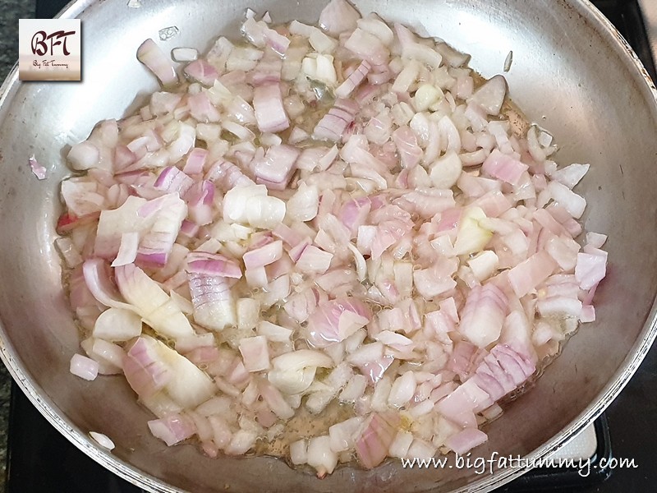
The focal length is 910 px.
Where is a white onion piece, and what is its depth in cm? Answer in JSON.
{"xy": [151, 301], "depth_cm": 33.1}
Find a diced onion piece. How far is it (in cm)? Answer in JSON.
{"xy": [117, 324], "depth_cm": 33.0}
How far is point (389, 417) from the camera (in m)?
0.33
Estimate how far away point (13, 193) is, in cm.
35.1
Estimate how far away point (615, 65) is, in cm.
35.9
